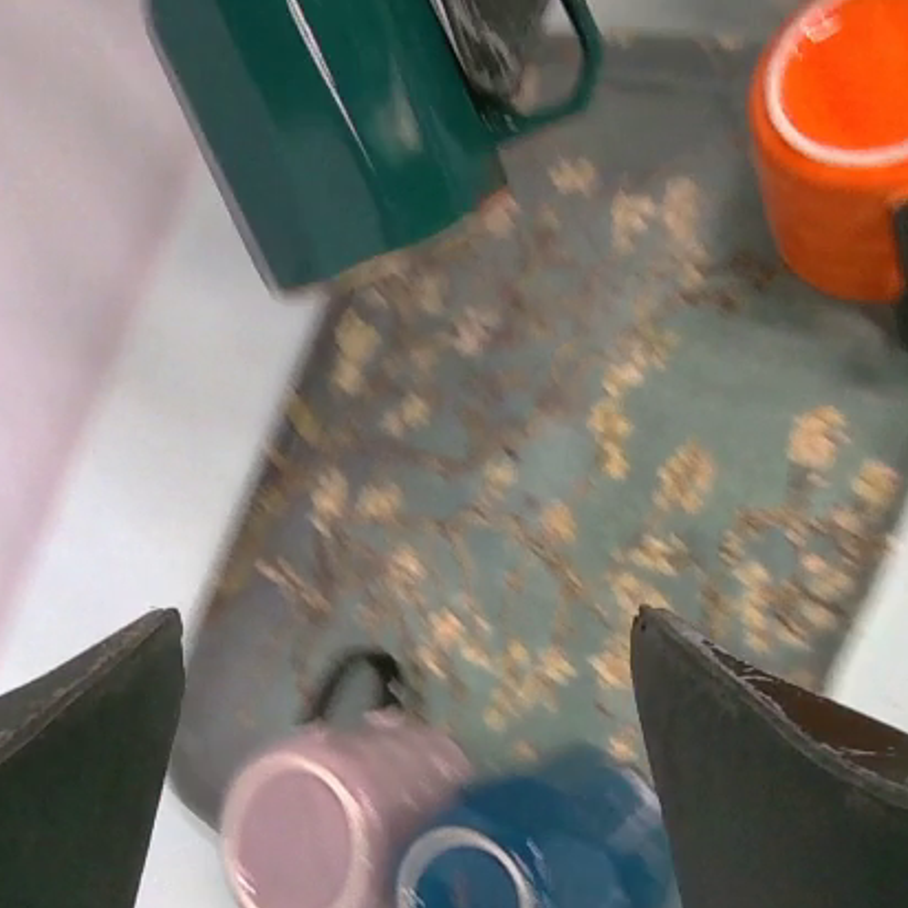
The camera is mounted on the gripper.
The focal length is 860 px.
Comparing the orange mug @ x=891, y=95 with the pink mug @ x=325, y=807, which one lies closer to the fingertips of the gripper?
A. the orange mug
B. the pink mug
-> B
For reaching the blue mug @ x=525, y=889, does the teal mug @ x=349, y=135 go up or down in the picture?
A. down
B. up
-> A
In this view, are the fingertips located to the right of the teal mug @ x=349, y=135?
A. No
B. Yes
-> B
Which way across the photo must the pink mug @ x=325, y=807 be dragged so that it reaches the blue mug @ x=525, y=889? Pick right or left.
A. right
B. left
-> A
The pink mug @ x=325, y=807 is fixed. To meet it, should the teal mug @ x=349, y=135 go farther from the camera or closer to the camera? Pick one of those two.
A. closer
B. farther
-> B
